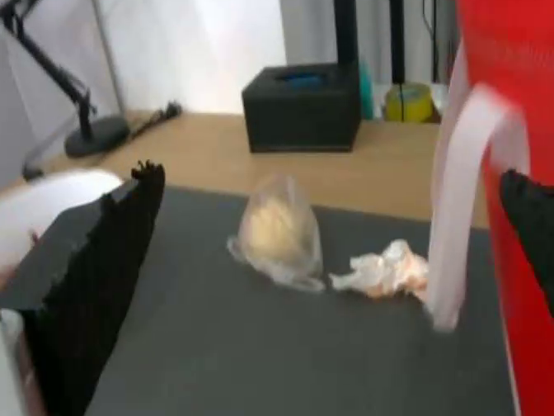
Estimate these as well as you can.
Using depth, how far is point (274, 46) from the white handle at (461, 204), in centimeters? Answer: Approximately 75.4 cm.
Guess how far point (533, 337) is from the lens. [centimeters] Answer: Approximately 15.9 cm.
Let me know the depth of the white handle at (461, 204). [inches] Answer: Approximately 6.1 in.
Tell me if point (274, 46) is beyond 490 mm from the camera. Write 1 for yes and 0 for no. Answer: 1
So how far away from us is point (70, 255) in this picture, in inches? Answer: Approximately 3.3 in.
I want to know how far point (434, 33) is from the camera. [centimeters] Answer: Approximately 181.1 cm.
